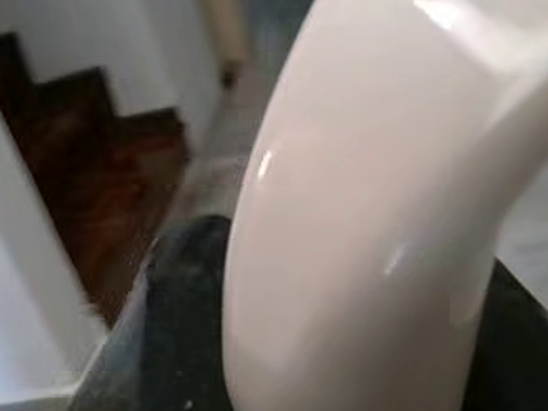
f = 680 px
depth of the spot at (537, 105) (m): 0.063
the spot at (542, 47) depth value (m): 0.062
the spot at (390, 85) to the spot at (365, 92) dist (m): 0.003
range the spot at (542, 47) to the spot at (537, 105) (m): 0.005
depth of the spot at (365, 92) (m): 0.070
